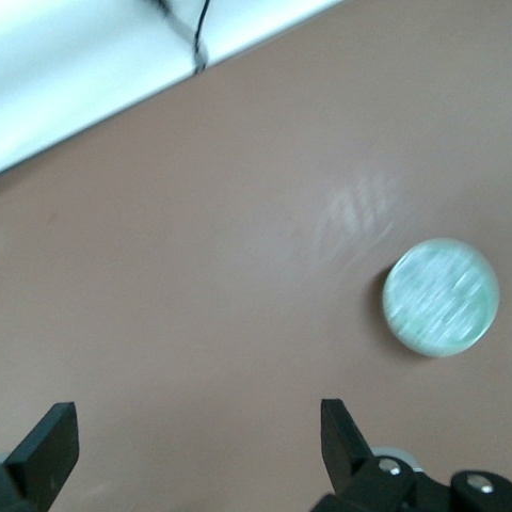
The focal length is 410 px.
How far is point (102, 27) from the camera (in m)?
0.622
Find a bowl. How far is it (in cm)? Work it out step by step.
Location: (441, 296)
Edges: (401, 258), (481, 338)
Span in pixels = √((481 - 401)² + (338 - 258)²) = 113 px
Actual span ≈ 13.6 cm
Distance from the camera = focal length · actual span / span in pixels = 410 · 13.6 / 113 = 49.3 cm
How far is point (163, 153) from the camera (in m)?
0.594
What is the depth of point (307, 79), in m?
0.608
